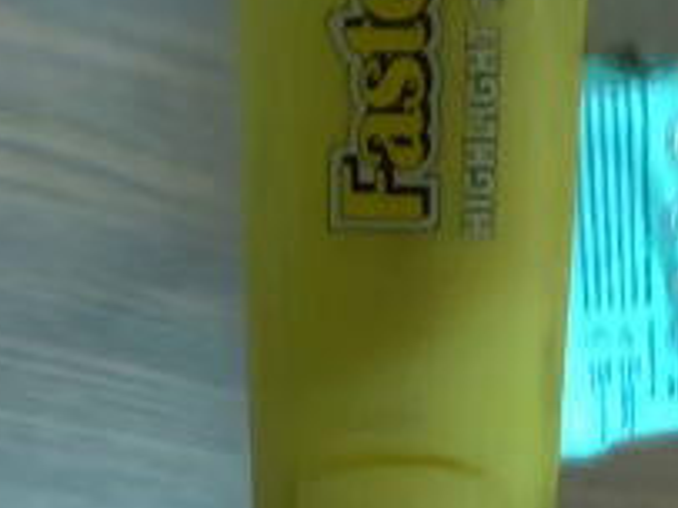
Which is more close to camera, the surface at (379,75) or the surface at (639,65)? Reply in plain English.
Of the surface at (639,65) and the surface at (379,75), the one nearer the lens is the surface at (379,75).
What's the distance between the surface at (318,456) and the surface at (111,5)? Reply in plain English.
The distance from the surface at (318,456) to the surface at (111,5) is 20.1 centimeters.
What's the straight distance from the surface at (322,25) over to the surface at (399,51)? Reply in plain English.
The 3D distance between the surface at (322,25) and the surface at (399,51) comes to 0.5 centimeters.
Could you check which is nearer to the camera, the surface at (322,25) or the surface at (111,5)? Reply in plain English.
Of the surface at (322,25) and the surface at (111,5), the shallower in depth is the surface at (322,25).
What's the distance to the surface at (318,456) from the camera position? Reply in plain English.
In camera coordinates, the surface at (318,456) has a depth of 7.9 centimeters.
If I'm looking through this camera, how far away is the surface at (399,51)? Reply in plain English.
The camera is separated from the surface at (399,51) by 7.2 centimeters.
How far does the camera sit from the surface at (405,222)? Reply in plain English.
The picture puts the surface at (405,222) at a depth of 7.4 centimeters.
